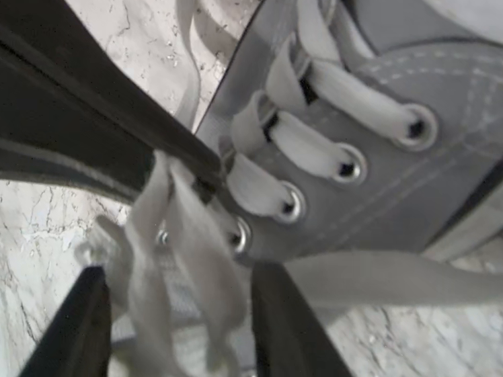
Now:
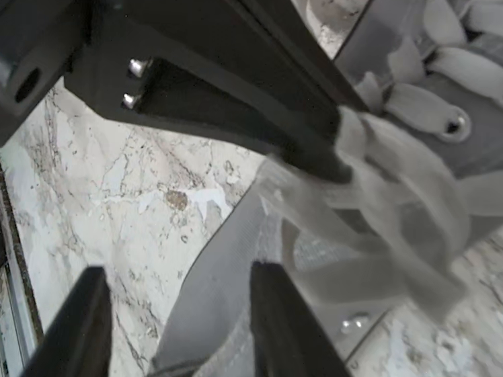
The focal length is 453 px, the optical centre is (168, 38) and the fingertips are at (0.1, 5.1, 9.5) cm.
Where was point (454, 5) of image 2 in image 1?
[295, 59]
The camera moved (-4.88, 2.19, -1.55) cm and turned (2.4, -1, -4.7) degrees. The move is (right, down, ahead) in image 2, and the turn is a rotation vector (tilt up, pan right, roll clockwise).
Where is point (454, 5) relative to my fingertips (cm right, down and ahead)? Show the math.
In image 1: (295, 59)
Lens distortion: small
With the camera's turn undone = (295, 59) rotated by (-2.4, 1, 4.7) degrees = (301, 89)
Disparity in x = 301 - 454 = -153 px
Pixels from centre = 301 - 168 = 133 px
Depth = (focal length * move right - pixels from centre * move ahead) / disparity = (453 * (-4.88) - 133 * (-1.55)) / (-153) = (-2210.64 - (-206.15)) / (-153) = -2004.49 / (-153) = 13.1 cm
Right of the camera = (x - centre x) * depth / focal length = (454 - 168) * 13.1 / 453 = 8.3 cm
Down from the camera = (y - centre y) * depth / focal length = (5 - 38) * 13.1 / 453 = -1.0 cm
Offset = (right, down, depth) - fingertips = (8.3, -1.0, 13.1) - (0.1, 5.1, 9.5) = (8.2, -6.1, 3.6) cm
Between the fingers? no
